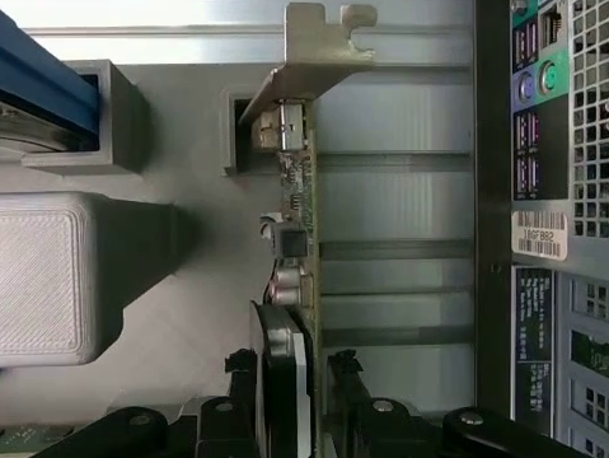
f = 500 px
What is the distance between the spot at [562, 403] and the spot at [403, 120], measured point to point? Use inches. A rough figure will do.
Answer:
5 in
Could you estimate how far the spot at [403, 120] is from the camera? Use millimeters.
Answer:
230 mm
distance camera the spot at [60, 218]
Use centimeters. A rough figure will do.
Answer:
8 cm
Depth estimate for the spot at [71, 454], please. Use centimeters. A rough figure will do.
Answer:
8 cm
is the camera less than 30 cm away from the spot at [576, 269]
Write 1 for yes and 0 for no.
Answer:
1
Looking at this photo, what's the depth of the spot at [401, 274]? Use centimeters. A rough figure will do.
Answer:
23 cm
